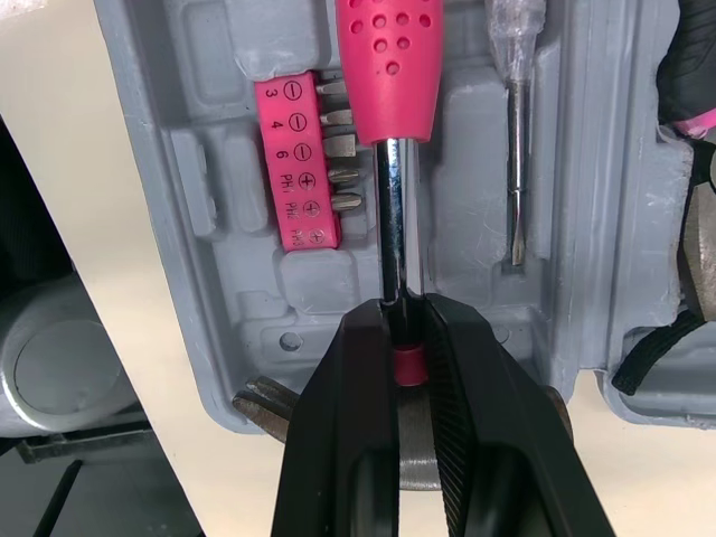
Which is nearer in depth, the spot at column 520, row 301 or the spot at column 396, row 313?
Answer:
The spot at column 396, row 313.
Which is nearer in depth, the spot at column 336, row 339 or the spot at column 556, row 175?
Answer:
The spot at column 336, row 339.
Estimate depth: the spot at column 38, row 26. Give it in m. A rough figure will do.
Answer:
0.13 m.
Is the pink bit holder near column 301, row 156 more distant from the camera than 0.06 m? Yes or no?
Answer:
Yes.
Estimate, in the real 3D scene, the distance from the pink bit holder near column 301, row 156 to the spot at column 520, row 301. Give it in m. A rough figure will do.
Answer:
0.08 m.
